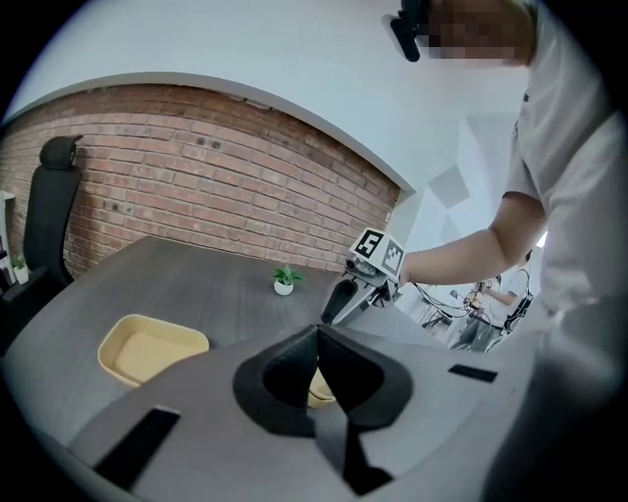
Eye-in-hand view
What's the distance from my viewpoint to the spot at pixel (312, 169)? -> 658 mm
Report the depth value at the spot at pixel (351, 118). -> 500 mm
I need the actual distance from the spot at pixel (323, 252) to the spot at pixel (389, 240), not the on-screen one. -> 606 mm
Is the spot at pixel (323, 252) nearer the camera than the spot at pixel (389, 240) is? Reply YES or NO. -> NO
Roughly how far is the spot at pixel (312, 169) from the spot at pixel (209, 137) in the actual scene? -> 482 mm
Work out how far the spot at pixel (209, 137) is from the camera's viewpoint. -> 447 mm
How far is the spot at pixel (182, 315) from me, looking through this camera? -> 245 mm
